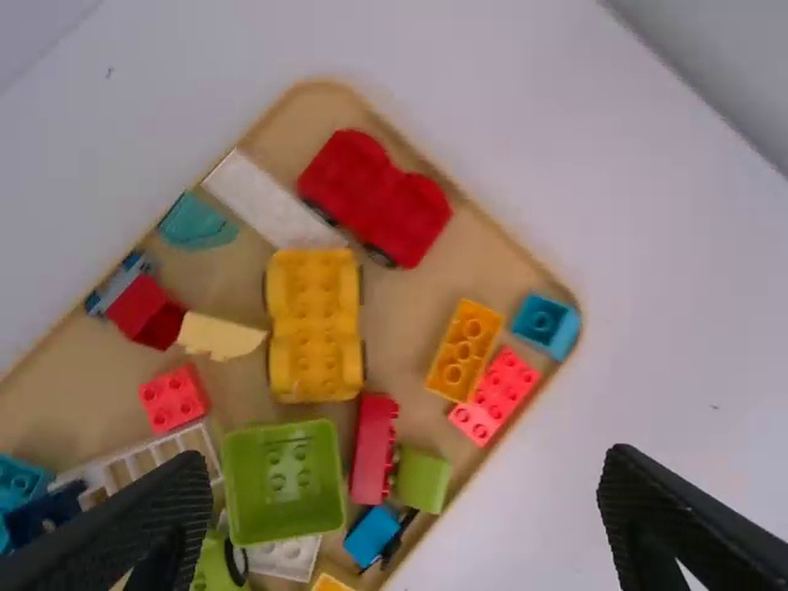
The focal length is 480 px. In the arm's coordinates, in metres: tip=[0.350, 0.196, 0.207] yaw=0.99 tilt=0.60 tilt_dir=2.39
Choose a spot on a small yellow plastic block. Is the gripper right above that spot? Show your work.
Small yellow plastic block: pixel (474, 326)
Where the gripper would land: (368, 401)
Offset right in the image ≈ 0.071 m
Offset up in the image ≈ 0.047 m
Image right, in the arm's axes = (cos(yaw), sin(yaw)) = (cos(0.99), sin(0.99)) = (0.549, 0.836)
Image up, in the arm's axes = (-sin(yaw), cos(yaw)) = (-0.836, 0.549)
Move = offset right * image right + offset up * image up = 0.071 * (0.549, 0.836) + 0.047 * (-0.836, 0.549) = (0.000, 0.085) m
Target = tip + move = (0.350, 0.196) + (0.000, 0.085) = (0.350, 0.281) m
Distance to move = sqrt(0.000^2 + 0.085^2) = 0.085 m
Lined up (within 0.02 m)? 0.085 >= 0.02, so no
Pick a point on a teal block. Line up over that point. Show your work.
Teal block: pixel (192, 227)
Where the gripper would land: (368, 401)
Offset right in the image ≈ -0.109 m
Offset up in the image ≈ 0.107 m
Image right, in the arm's axes = (cos(yaw), sin(yaw)) = (cos(0.99), sin(0.99)) = (0.549, 0.836)
Image up, in the arm's axes = (-sin(yaw), cos(yaw)) = (-0.836, 0.549)
Move = offset right * image right + offset up * image up = -0.109 * (0.549, 0.836) + 0.107 * (-0.836, 0.549) = (-0.149, -0.032) m
Target = tip + move = (0.350, 0.196) + (-0.149, -0.032) = (0.201, 0.164) m
Distance to move = sqrt((-0.149)^2 + (-0.032)^2) = 0.152 m
Lined up already (within 0.02 m)? 0.152 >= 0.02, so no
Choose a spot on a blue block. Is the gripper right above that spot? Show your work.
Blue block: pixel (548, 323)
Where the gripper would land: (368, 401)
Offset right in the image ≈ 0.121 m
Offset up in the image ≈ 0.049 m
Image right, in the arm's axes = (cos(yaw), sin(yaw)) = (cos(0.99), sin(0.99)) = (0.549, 0.836)
Image up, in the arm's axes = (-sin(yaw), cos(yaw)) = (-0.836, 0.549)
Move = offset right * image right + offset up * image up = 0.121 * (0.549, 0.836) + 0.049 * (-0.836, 0.549) = (0.025, 0.128) m
Target = tip + move = (0.350, 0.196) + (0.025, 0.128) = (0.375, 0.324) m
Distance to move = sqrt(0.025^2 + 0.128^2) = 0.130 m
Lined up (within 0.02 m)? 0.130 >= 0.02, so no
